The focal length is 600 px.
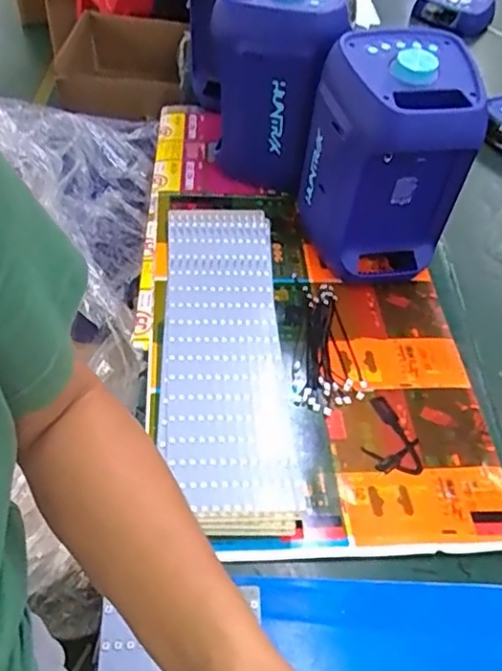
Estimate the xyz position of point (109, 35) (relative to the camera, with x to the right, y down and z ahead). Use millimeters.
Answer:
(-386, -811, 1673)

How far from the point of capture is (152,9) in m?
1.596

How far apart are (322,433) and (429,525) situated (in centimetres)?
13.8

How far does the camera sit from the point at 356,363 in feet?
2.254

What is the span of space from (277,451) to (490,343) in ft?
1.000

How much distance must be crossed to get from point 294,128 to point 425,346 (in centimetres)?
31.7

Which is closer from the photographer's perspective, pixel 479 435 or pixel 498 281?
pixel 479 435

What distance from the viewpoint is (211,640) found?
0.870ft

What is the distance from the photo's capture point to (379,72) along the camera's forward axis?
0.639m

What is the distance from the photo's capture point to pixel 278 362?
0.679m

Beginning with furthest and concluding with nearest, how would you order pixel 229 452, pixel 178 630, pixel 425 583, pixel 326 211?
pixel 326 211 > pixel 229 452 > pixel 425 583 > pixel 178 630

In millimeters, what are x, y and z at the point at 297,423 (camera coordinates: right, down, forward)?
(50, 93, 629)

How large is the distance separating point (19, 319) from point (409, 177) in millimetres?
495

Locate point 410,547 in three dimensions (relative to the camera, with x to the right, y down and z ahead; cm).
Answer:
(14.8, 19.7, 54.5)

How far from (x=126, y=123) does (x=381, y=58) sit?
2.756ft

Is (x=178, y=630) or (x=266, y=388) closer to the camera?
(x=178, y=630)

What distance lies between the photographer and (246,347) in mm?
687

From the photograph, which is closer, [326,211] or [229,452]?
[229,452]

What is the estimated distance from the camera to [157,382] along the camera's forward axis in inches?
25.57

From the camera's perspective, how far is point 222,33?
0.754 meters

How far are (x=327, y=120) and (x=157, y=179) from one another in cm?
30.4

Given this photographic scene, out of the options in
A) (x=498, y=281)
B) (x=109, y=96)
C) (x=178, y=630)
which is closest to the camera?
(x=178, y=630)

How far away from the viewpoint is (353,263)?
0.758m
